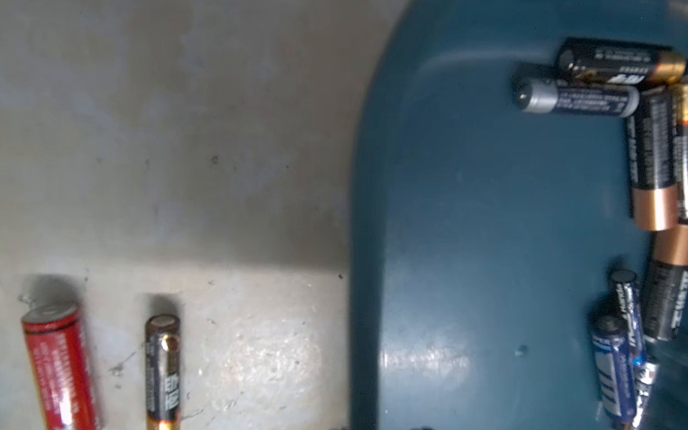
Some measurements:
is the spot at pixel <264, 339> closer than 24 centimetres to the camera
Yes
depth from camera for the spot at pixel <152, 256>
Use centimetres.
Roughly 12.7 centimetres
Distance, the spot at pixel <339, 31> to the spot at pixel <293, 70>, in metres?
Roughly 0.018 metres
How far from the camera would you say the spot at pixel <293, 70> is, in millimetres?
Roughly 119 millimetres
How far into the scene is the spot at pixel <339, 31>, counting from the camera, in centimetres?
Roughly 11.7 centimetres
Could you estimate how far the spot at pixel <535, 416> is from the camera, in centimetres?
Roughly 15.3 centimetres
